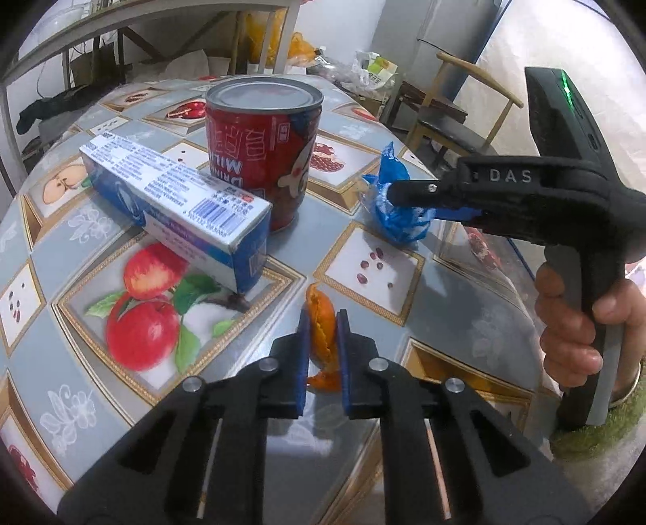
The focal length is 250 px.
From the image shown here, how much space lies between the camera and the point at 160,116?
0.253 metres

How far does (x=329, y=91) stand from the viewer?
43.5 centimetres

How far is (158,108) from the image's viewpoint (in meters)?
0.269

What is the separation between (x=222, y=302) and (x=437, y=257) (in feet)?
0.544

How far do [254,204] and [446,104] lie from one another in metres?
1.361

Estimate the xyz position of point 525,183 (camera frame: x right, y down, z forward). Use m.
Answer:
(0.087, -0.032, 0.078)

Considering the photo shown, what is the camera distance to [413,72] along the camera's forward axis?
3.970ft

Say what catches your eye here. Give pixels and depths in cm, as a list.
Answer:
- red milk-drink can [263, 149]: 10.7 cm
- wrapper [394, 162]: 18.7 cm
- fruit-patterned cloth [375, 258]: 17.8 cm

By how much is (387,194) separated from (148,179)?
15.2 centimetres

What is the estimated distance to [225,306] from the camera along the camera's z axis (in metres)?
0.129

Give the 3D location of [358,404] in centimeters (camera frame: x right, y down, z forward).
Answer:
(1.0, 4.4, 6.5)

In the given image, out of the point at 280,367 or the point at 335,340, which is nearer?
the point at 280,367

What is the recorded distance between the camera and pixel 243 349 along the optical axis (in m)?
0.118

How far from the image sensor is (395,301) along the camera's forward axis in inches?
6.26

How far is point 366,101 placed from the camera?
116.6 cm

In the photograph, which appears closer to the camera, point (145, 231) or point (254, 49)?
point (145, 231)

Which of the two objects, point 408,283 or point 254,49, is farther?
point 254,49

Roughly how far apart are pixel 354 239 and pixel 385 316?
0.063m
